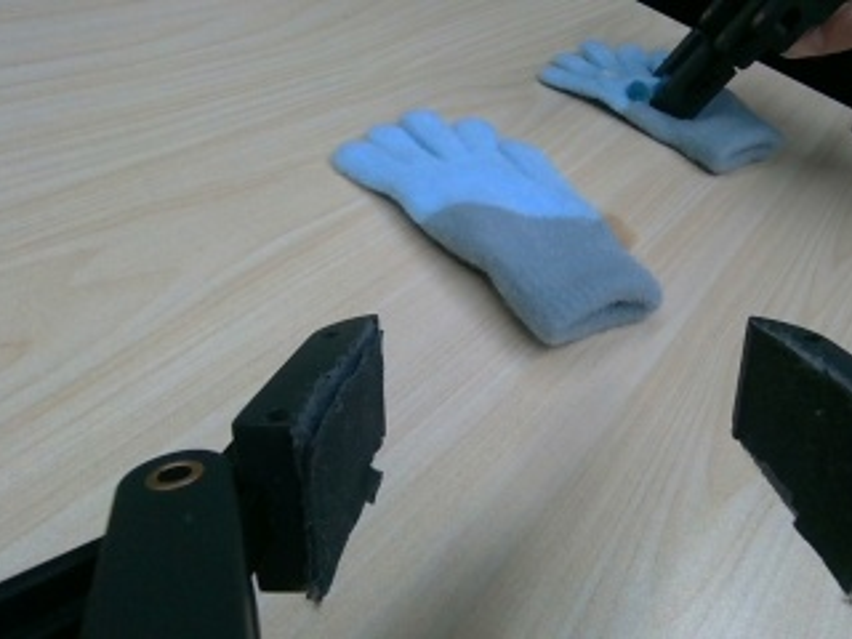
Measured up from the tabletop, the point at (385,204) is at 0.0 centimeters.
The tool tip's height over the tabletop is 5.6 centimeters.
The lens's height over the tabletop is 14.1 centimeters.
